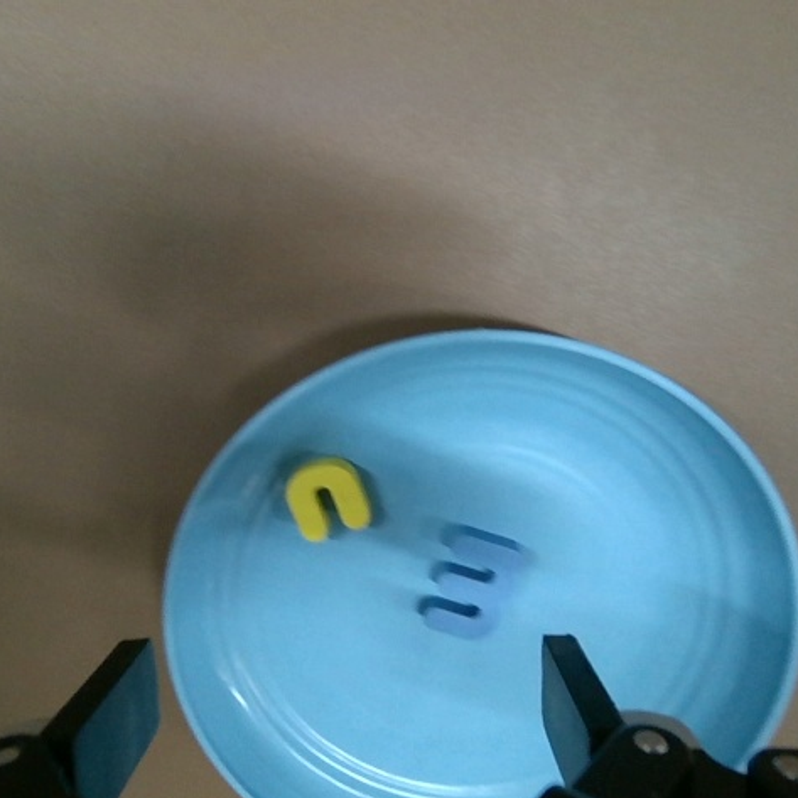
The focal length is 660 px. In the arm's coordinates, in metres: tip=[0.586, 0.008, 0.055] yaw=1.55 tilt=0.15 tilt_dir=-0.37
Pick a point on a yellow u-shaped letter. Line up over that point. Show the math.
Yellow u-shaped letter: pixel (334, 476)
Spot straight below the gripper: (367, 545)
Gap right in the image ≈ -0.010 m
Gap up in the image ≈ 0.027 m
Image right, in the arm's axes = (cos(yaw), sin(yaw)) = (cos(1.55), sin(1.55)) = (0.021, 1.000)
Image up, in the arm's axes = (-sin(yaw), cos(yaw)) = (-1.000, 0.021)
Move = gap right × image right + gap up × image up = -0.010 × (0.021, 1.000) + 0.027 × (-1.000, 0.021) = (-0.027, -0.009) m
New position = tip + move = (0.586, 0.008) + (-0.027, -0.009) = (0.559, -0.001) m
Length of the move = √((-0.027)² + (-0.009)²) = 0.028 m
Lined up to begin with (within 0.02 m)? 0.028 ≥ 0.02, so no
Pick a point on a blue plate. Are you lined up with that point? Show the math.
Blue plate: pixel (331, 692)
Spot straight below the gripper: (367, 545)
Gap right in the image ≈ -0.014 m
Gap up in the image ≈ -0.056 m
Image right, in the arm's axes = (cos(yaw), sin(yaw)) = (cos(1.55), sin(1.55)) = (0.021, 1.000)
Image up, in the arm's axes = (-sin(yaw), cos(yaw)) = (-1.000, 0.021)
Move = gap right × image right + gap up × image up = -0.014 × (0.021, 1.000) + (-0.056) × (-1.000, 0.021) = (0.056, -0.015) m
New position = tip + move = (0.586, 0.008) + (0.056, -0.015) = (0.642, -0.007) m
Length of the move = √(0.056² + (-0.015)²) = 0.058 m
Lined up (within 0.02 m)? 0.058 ≥ 0.02, so no
